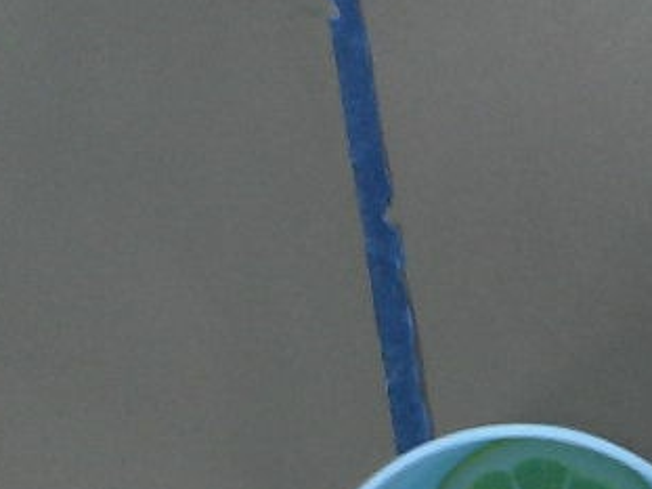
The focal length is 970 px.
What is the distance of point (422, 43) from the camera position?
0.253 m

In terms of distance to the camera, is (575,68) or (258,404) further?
(258,404)

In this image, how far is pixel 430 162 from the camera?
0.251 meters

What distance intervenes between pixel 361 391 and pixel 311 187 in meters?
0.054

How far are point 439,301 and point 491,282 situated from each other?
14 millimetres

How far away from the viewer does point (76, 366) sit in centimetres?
27.7

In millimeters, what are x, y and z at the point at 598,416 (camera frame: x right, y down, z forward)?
(66, 42, 235)

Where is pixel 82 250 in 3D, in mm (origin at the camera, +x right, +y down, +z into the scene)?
(-66, 1, 279)

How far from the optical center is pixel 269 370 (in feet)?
0.855

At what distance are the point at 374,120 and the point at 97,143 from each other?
0.262 ft

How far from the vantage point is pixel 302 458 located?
257 millimetres

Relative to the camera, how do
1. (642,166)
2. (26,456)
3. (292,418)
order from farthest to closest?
(26,456) > (292,418) > (642,166)

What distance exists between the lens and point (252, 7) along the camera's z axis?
26.8 cm

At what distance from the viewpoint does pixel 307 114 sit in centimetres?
26.2

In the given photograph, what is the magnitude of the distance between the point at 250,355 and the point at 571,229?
0.090 meters

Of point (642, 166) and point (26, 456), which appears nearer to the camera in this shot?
point (642, 166)

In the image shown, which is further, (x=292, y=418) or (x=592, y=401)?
(x=292, y=418)

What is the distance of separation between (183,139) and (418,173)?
0.219 ft

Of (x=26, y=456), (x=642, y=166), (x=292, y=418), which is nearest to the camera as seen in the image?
(x=642, y=166)

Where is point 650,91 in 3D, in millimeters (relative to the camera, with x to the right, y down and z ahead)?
(82, -38, 235)

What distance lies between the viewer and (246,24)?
0.880 ft

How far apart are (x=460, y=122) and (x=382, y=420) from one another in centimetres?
7.8

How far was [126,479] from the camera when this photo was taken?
0.271 metres
